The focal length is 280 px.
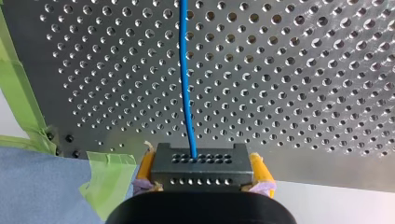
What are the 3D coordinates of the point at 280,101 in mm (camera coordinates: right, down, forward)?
(89, -20, 308)

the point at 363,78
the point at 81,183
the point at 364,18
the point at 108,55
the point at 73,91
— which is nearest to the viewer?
the point at 364,18

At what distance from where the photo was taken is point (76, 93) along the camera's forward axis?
34.5cm

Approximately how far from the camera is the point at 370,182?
14.40 inches

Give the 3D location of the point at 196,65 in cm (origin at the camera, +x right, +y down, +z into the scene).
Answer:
(-0.2, -5.7, 29.6)

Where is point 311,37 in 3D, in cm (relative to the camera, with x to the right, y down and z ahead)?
(10.5, -7.6, 26.1)

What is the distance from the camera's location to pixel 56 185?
1.686 ft

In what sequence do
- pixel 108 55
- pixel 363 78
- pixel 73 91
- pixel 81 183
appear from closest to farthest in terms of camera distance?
pixel 363 78, pixel 108 55, pixel 73 91, pixel 81 183

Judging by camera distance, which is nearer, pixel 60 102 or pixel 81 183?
pixel 60 102

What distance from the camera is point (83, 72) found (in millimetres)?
321

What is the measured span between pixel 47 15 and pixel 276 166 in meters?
0.316

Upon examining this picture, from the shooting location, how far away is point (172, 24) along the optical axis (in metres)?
0.272

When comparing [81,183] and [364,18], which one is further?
[81,183]

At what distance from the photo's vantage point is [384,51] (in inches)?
10.23

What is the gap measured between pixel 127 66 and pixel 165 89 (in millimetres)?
48

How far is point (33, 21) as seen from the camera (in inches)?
11.43

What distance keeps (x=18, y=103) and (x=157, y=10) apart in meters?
0.234

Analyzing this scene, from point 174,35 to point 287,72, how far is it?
119mm

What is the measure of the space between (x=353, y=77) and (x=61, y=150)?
0.385m

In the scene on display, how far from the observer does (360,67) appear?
0.895 feet

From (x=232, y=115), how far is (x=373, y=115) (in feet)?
0.501

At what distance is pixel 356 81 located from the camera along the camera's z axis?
282 millimetres

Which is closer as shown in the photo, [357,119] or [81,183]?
[357,119]
